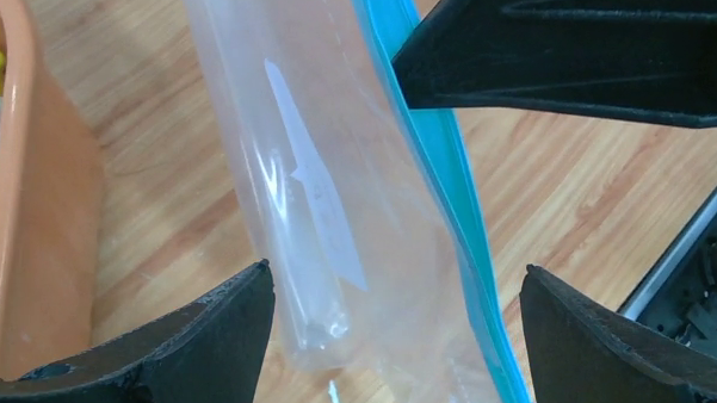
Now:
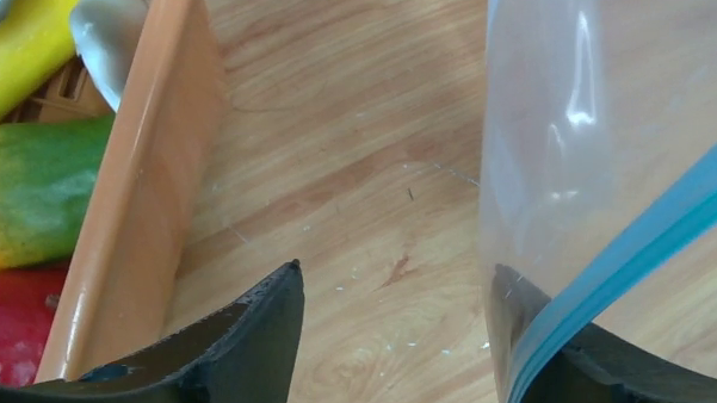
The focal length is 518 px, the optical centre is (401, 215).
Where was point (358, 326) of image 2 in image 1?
hidden
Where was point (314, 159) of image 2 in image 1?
[193, 198]
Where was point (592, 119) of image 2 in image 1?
hidden
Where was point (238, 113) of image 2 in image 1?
[120, 178]
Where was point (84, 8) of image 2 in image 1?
out of view
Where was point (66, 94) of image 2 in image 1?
out of view
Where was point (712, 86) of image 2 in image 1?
hidden
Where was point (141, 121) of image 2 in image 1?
[13, 156]
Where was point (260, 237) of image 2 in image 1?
[162, 272]
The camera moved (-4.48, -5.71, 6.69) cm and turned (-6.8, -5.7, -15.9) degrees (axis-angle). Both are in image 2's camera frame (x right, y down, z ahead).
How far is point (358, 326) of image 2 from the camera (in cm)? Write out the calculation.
In image 1: hidden, so can't triangulate
Depth: about 30.3 cm
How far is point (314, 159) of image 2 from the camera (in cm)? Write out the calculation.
In image 1: (193, 198)
Lens distortion: small
Without the rotation = (193, 198) rotated by (6.8, 5.7, 15.9) degrees = (268, 90)
Disparity in y = 90 - 159 = -69 px
Pixels from centre = 90 - 215 = -125 px
Depth = (focal length * move down - pixels from centre * move ahead) / disparity = (518 * (-5.71) - (-125) * 6.69) / (-69) = (-2957.78 - (-836.25)) / (-69) = -2121.53 / (-69) = 30.7 cm
